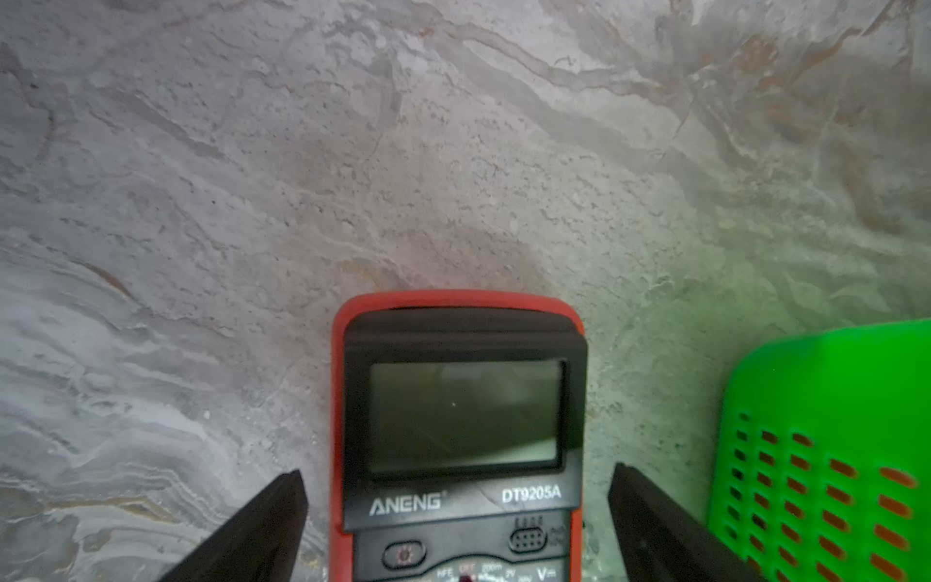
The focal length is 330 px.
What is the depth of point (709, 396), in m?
0.153
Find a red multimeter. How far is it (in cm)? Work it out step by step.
Pixel: (460, 419)
Endpoints: (331, 435), (582, 438)
Apparent span = √((582 − 331)² + (438 − 435)²) = 251 px
Physical span ≈ 8.1 cm
Distance = focal length × physical span ÷ apparent span = 330 × 8.1 ÷ 251 = 10.6 cm
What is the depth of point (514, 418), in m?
0.106
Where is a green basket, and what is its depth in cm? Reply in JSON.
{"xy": [831, 383], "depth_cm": 10.5}
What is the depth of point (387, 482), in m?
0.099
